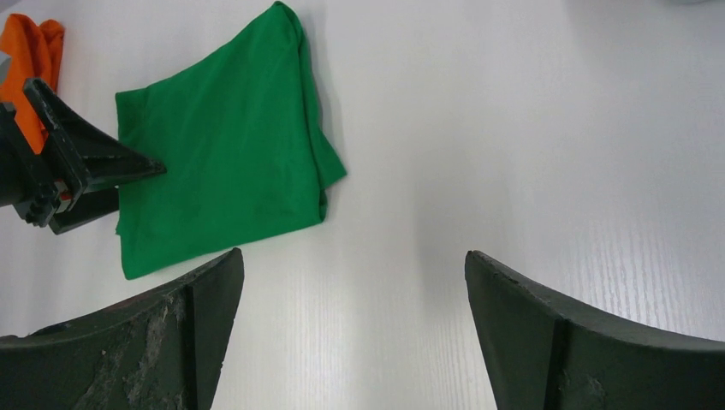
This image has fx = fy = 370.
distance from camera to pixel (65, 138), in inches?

11.9 in.

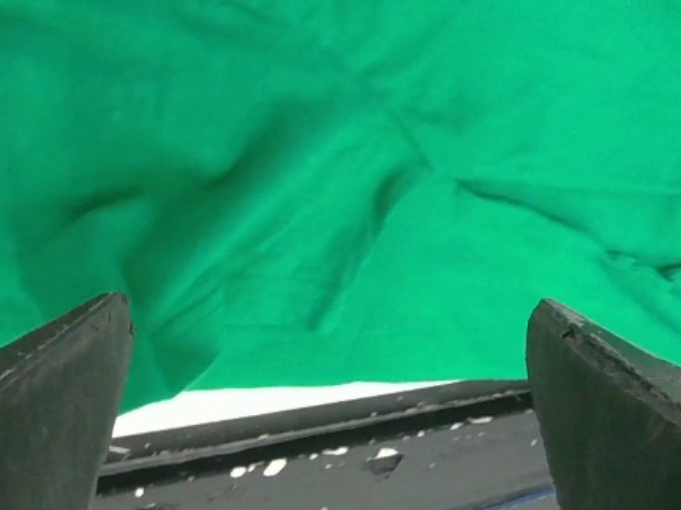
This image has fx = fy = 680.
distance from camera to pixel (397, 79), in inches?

11.0 in.

